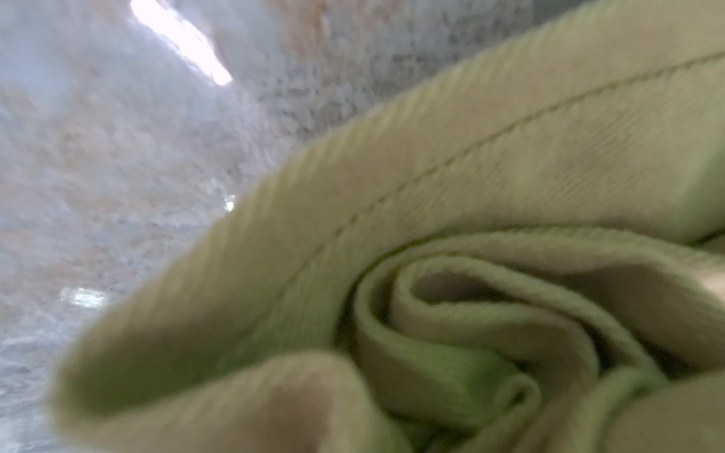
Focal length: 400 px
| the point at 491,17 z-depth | 2 inches |
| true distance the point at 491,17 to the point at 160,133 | 2 inches |
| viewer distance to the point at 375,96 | 3 inches |
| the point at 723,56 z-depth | 2 inches |
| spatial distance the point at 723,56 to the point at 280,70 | 3 inches |
